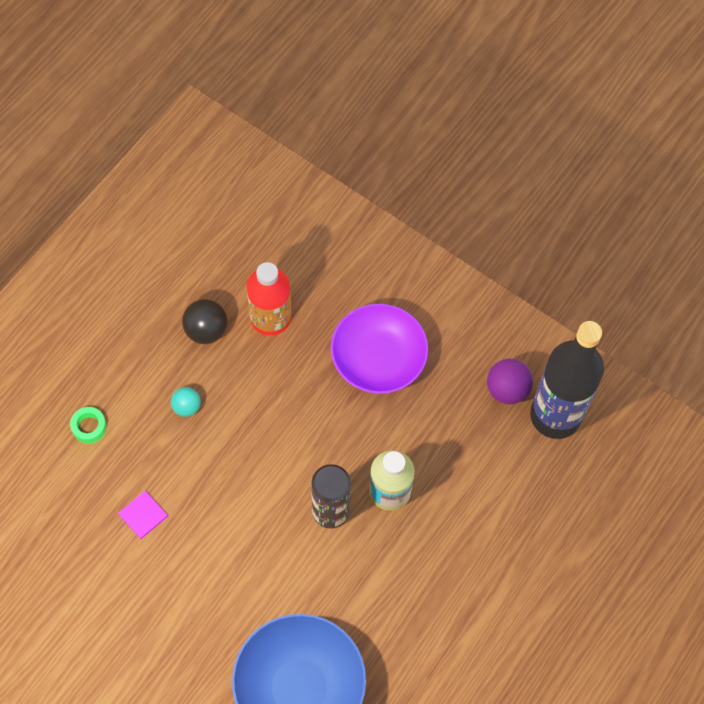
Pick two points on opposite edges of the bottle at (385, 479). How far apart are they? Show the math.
Actual size ~ 5.8 cm
Edges: (370, 477), (412, 483)
Size in the image = sqrt((412 - 370)**2 + (483 - 477)**2) = 42 px
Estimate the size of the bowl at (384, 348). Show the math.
Actual size ~ 14.2 cm
Edges: (331, 348), (427, 348)
Size in the image = 427 - 331 = 96 px
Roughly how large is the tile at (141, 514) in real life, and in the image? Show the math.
Actual size ~ 4.8 cm
Edges: (129, 526), (156, 503)
Size in the image = sqrt((156 - 129)**2 + (526 - 503)**2) = 35 px
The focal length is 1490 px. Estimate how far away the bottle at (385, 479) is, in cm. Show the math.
Distance = focal length * actual size / size in the image = 1490 * 5.8 / 42 = 205.8 cm
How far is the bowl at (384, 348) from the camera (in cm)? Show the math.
Distance = focal length * actual size / size in the image = 1490 * 14.2 / 96 = 220.4 cm
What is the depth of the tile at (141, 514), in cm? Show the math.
Distance = focal length * actual size / size in the image = 1490 * 4.8 / 35 = 204.3 cm
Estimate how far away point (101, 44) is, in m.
3.265
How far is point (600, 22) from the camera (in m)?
3.312
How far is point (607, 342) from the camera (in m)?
3.009
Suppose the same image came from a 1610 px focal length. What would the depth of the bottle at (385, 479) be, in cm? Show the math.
Distance = focal length * actual size / size in the image = 1610 * 5.8 / 42 = 222.3 cm
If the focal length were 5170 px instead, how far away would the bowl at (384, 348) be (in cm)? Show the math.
Distance = focal length * actual size / size in the image = 5170 * 14.2 / 96 = 764.7 cm
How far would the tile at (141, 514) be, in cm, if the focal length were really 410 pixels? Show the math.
Distance = focal length * actual size / size in the image = 410 * 4.8 / 35 = 56.2 cm
